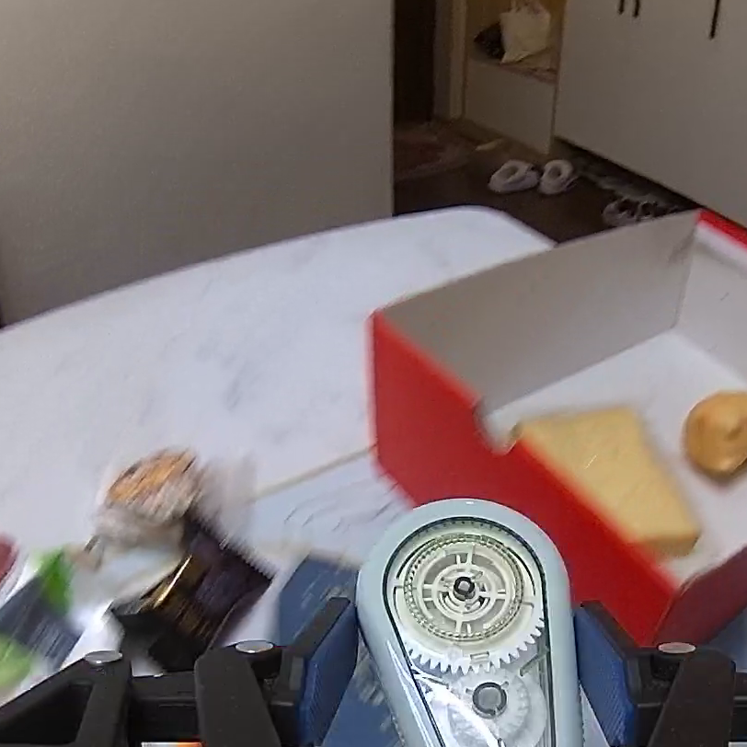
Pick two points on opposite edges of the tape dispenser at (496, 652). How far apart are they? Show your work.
Real size ≈ 4.3 cm
Endpoints: (374, 665), (574, 645)
Apparent size = sqrt((574 - 374)^2 + (665 - 645)^2) = 201 px
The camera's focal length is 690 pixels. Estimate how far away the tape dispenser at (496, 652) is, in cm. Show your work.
Depth = focal length * real size / apparent size = 690 * 4.3 / 201 = 14.8 cm
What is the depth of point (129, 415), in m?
0.438
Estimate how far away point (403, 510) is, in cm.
39.3
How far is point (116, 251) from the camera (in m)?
1.134
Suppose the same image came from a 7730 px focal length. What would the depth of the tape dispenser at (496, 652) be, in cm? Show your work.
Depth = focal length * real size / apparent size = 7730 * 4.3 / 201 = 165.4 cm
